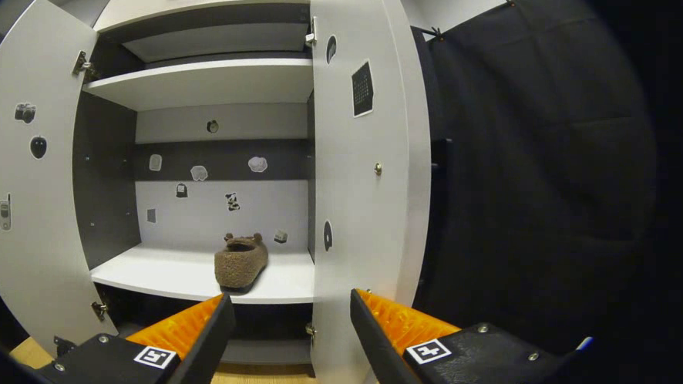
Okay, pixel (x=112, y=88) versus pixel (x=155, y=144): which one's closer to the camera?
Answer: Pixel (x=112, y=88).
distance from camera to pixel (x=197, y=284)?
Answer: 41.7 centimetres.
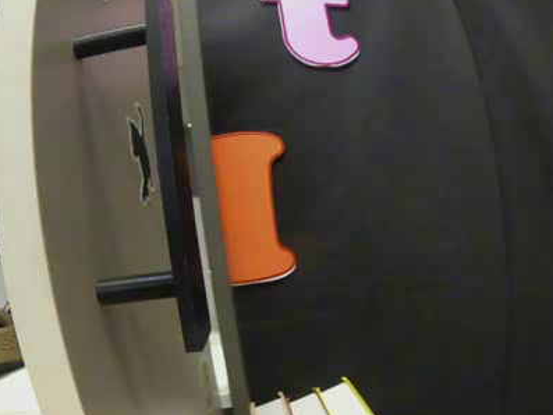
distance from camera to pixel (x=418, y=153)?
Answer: 93.7 centimetres.
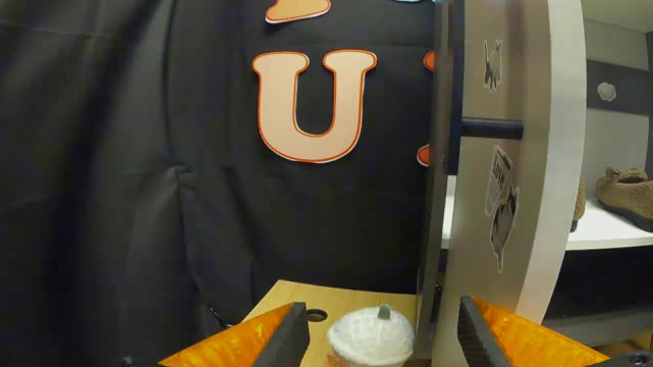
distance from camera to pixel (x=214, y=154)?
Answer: 87.8 centimetres.
